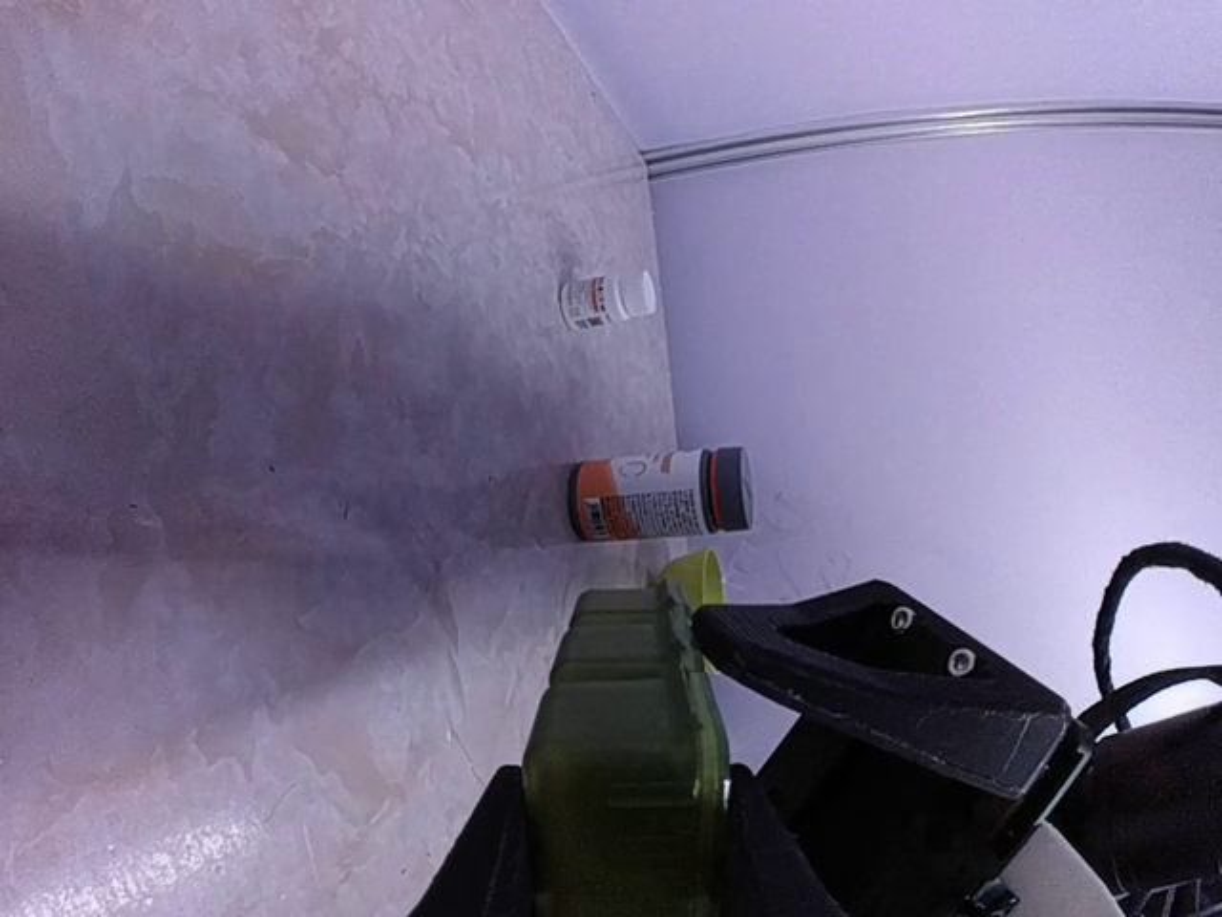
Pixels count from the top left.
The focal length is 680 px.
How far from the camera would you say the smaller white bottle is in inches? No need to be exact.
About 17 in
